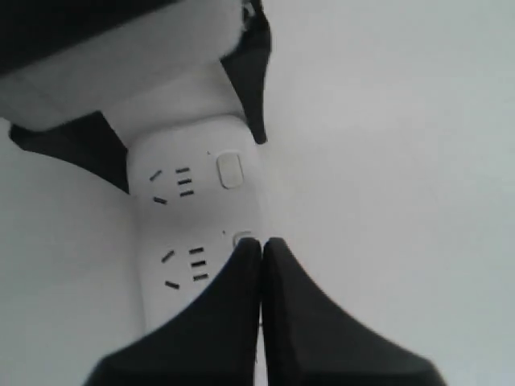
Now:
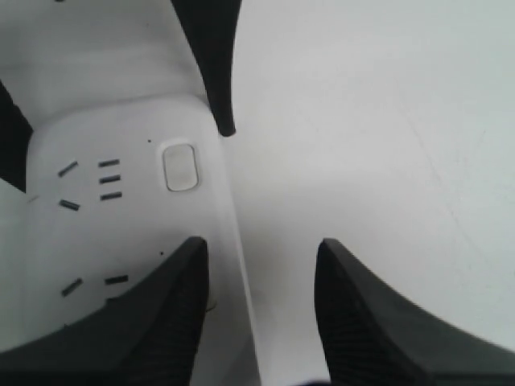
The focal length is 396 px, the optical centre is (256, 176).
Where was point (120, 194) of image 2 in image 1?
[192, 191]
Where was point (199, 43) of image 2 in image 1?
[242, 91]
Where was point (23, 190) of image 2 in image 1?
[127, 192]
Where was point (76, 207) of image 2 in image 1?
[164, 202]
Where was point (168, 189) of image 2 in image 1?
[223, 187]
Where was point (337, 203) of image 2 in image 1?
[345, 189]
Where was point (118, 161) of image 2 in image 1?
[188, 168]
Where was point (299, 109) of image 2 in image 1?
[314, 118]
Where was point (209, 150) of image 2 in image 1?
[250, 157]
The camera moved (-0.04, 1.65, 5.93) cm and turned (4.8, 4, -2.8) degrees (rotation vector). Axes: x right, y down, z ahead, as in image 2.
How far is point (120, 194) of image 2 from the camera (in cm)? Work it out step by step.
Same point in image 1: (192, 191)
Lens distortion: small
Corrected for the turn = (192, 191) rotated by (-4.8, -4, 2.8) degrees = (161, 221)
Parallax in x = 161 - 120 = 41 px
Pixels from centre = 161 - 256 = -95 px
Depth = (focal length * move right - pixels from centre * move ahead) / parallax = (396 * (-0.04) - (-95) * 5.93) / 41 = (-15.84 - (-563.35)) / 41 = 547.51 / 41 = 13.4 cm
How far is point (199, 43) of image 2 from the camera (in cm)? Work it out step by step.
Same point in image 1: (242, 91)
Lens distortion: small
Corrected for the turn = (242, 91) rotated by (-4.8, -4, 2.8) degrees = (218, 124)
Parallax in y = 124 - 43 = 81 px
Pixels from centre = 124 - 176 = -52 px
Depth = (focal length * move down - pixels from centre * move ahead) / parallax = (396 * 1.65 - (-52) * 5.93) / 81 = (653.4 - (-308.36)) / 81 = 961.76 / 81 = 11.9 cm
